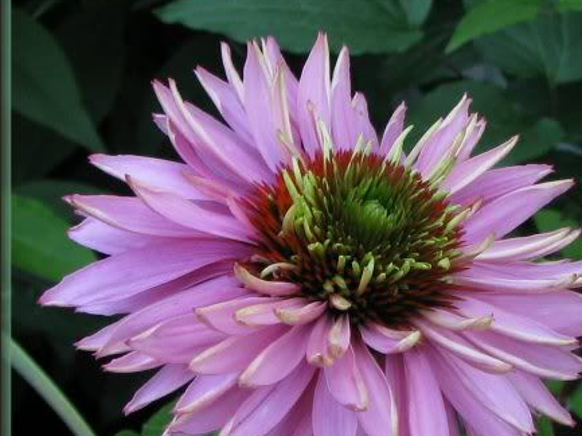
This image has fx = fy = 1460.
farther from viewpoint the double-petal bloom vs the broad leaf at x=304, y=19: broad leaf
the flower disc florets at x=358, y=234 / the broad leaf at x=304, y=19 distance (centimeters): 13.3
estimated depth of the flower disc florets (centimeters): 24.6
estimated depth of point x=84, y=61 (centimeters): 44.8
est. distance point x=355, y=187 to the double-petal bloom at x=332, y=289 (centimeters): 1.8
